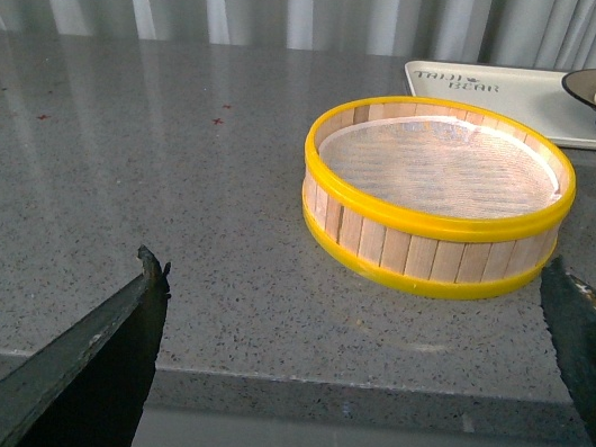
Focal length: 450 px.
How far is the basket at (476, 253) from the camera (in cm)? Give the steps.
Actual size: about 18.4 cm
Edge pixels: (306, 172), (560, 223)
Size in pixels = sqrt((560 - 306)^2 + (223 - 172)^2) = 259 px
Distance from the camera = focal length * actual size / size in pixels = 450 * 18.4 / 259 = 32.0 cm
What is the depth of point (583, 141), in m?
0.53
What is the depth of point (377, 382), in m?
0.26
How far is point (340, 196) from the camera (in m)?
0.32
